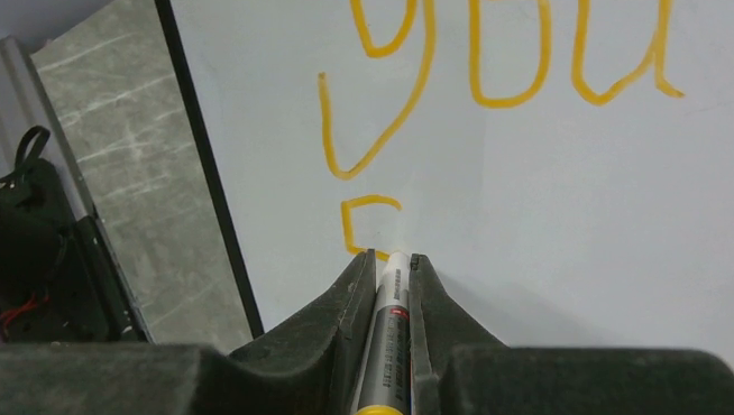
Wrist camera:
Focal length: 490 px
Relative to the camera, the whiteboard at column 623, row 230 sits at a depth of 18 centimeters.
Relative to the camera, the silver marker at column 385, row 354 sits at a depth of 10 centimeters.
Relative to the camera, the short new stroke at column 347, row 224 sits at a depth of 20 centimeters.
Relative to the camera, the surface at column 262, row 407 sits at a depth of 5 centimeters.
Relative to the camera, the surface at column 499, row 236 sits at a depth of 19 centimeters.
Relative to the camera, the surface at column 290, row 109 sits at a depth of 19 centimeters.
